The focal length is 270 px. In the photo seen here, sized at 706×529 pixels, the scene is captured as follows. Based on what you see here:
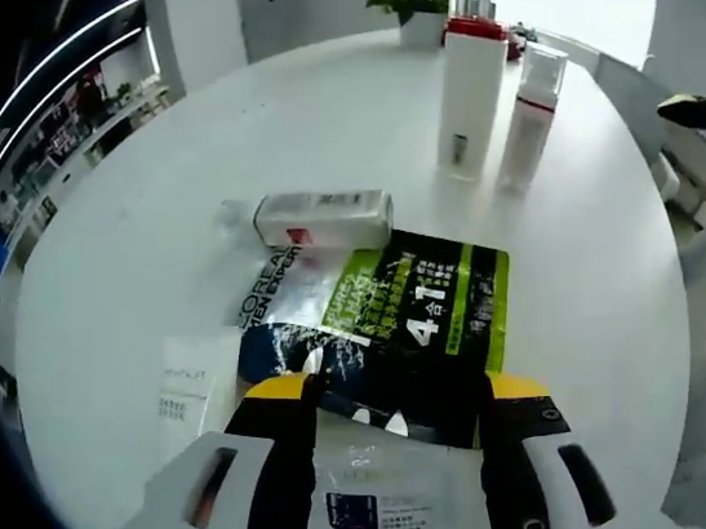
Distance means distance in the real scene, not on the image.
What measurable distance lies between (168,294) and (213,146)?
0.773 feet

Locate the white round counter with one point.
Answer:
(143, 239)

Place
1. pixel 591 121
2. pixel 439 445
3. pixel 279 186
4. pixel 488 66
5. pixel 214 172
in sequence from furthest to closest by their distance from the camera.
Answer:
1. pixel 591 121
2. pixel 214 172
3. pixel 279 186
4. pixel 488 66
5. pixel 439 445

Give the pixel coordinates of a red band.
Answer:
(536, 105)

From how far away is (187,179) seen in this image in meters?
0.271

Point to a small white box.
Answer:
(195,387)

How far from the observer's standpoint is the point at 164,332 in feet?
0.511

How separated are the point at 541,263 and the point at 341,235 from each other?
132 mm

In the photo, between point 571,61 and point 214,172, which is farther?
point 571,61

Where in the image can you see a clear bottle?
(322, 217)

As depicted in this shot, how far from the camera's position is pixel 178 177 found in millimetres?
282

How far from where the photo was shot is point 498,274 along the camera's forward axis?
145 mm

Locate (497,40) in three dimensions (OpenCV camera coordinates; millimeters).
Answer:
(82, -137, 106)

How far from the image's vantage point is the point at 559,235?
6.36 inches

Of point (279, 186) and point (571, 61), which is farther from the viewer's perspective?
point (571, 61)

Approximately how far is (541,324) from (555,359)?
2.3cm

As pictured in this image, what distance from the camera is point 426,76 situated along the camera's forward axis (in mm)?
404

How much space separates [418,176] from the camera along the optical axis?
0.215 metres

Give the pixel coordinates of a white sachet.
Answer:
(389, 497)

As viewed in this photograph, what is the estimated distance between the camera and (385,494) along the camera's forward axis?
0.297ft

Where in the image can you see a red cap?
(475,30)

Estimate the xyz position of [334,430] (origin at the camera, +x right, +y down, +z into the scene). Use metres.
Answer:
(-0.011, 0.078, 0.113)

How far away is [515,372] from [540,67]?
179 millimetres
